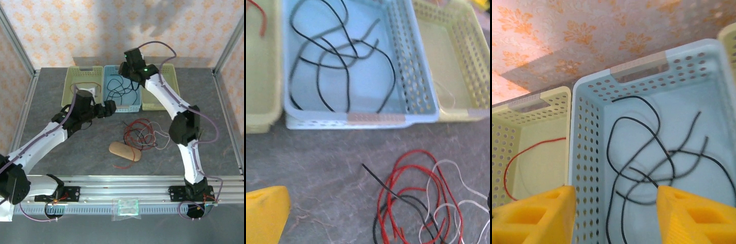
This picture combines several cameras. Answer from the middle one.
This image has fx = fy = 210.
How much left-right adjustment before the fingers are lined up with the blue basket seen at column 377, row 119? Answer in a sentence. The side offset from the fingertips to the blue basket seen at column 377, row 119 works out to 1.2 cm left.
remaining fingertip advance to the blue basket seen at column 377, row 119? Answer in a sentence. Projected onto the approach axis, the distance from the fingertips to the blue basket seen at column 377, row 119 comes to 15.3 cm.
